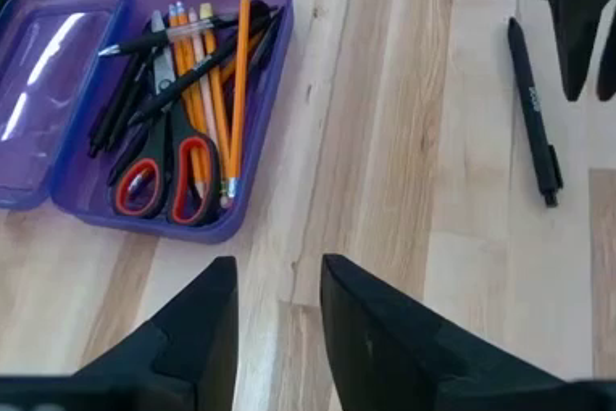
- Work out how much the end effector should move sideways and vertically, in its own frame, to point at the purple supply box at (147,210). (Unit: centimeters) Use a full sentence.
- Aligning the claw with the purple supply box at (147,210) in the tool frame takes 6.9 centimeters left and 7.5 centimeters down.
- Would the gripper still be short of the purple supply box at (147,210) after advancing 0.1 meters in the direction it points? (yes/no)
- yes
